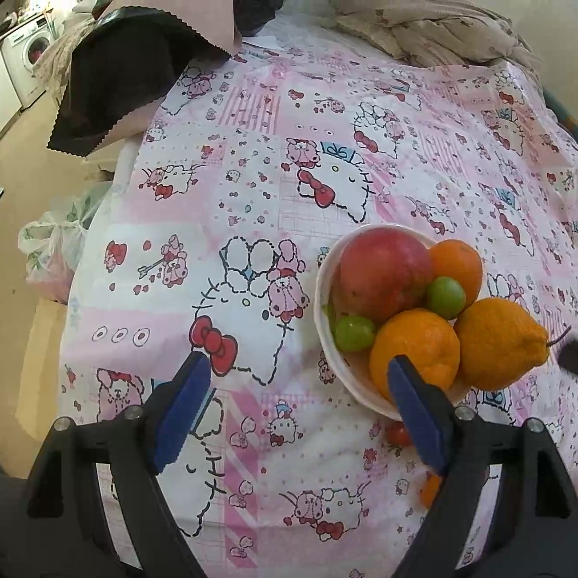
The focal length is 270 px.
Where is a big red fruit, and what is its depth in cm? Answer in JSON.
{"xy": [382, 271], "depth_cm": 19.6}
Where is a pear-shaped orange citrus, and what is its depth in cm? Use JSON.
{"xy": [498, 344], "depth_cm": 17.3}
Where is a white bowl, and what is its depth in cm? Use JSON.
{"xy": [322, 284], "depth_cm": 23.5}
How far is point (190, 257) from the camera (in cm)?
24.2
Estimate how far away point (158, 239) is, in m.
0.242
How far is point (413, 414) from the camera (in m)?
0.086
